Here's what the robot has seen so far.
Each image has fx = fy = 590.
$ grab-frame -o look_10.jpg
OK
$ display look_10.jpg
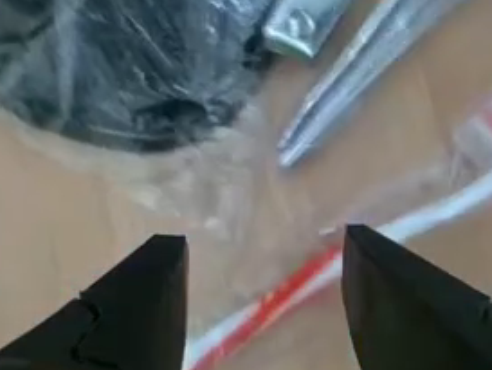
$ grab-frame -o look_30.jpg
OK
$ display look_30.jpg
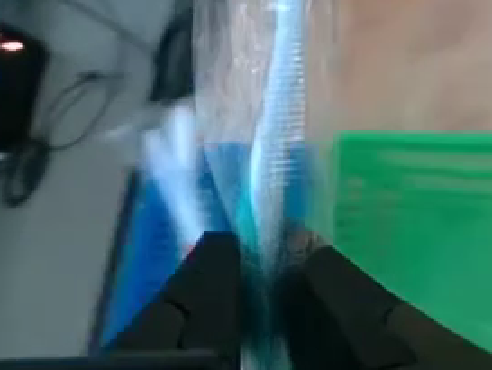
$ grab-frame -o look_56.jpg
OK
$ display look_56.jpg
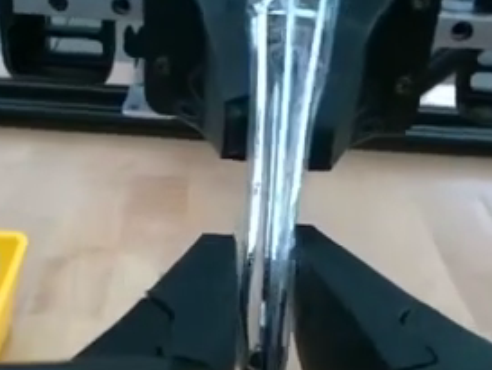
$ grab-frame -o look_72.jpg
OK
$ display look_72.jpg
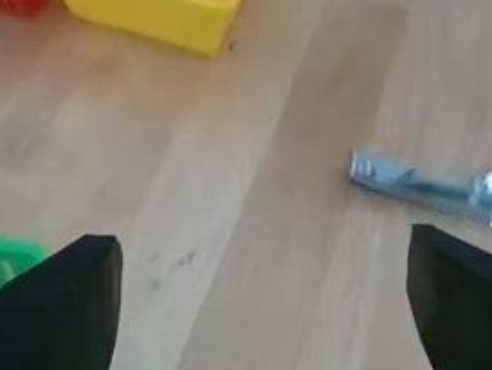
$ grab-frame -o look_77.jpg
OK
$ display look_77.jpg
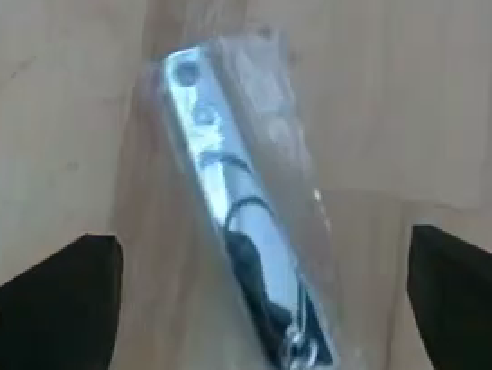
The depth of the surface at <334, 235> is 145 millimeters.
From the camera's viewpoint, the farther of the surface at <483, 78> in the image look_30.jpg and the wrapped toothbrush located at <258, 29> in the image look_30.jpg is the surface at <483, 78> in the image look_30.jpg.
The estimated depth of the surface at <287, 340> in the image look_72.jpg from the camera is 251 millimeters.
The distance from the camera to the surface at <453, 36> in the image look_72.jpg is 343 millimeters.
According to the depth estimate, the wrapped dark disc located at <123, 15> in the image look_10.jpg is 173 millimeters from the camera.
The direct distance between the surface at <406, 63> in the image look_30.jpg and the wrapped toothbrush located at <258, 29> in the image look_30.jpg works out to 251 millimeters.
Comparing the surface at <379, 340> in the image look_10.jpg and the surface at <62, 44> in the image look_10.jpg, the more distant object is the surface at <62, 44> in the image look_10.jpg.
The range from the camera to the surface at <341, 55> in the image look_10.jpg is 161 millimeters.
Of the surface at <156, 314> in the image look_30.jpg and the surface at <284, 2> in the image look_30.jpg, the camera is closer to the surface at <156, 314> in the image look_30.jpg.
